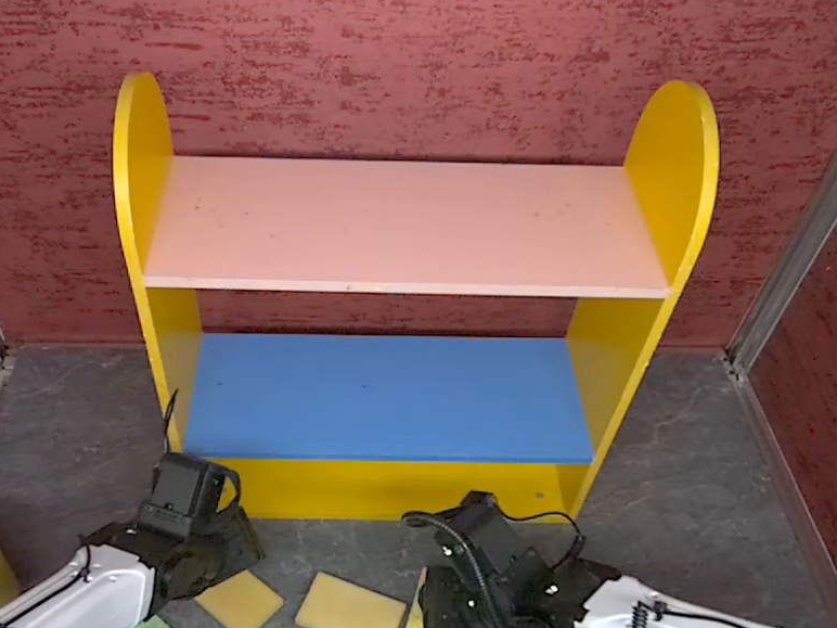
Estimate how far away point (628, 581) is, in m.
0.616
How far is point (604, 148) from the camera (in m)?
0.996
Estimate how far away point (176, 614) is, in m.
0.949
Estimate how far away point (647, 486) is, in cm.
108.4
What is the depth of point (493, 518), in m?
0.688
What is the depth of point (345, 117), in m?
0.962
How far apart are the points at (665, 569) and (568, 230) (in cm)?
47.4
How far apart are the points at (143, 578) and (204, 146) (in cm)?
60.2
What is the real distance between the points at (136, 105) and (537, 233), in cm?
39.8
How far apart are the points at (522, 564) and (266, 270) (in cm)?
35.5
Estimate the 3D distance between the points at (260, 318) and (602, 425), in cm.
56.9
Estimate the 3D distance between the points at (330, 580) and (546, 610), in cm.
38.6
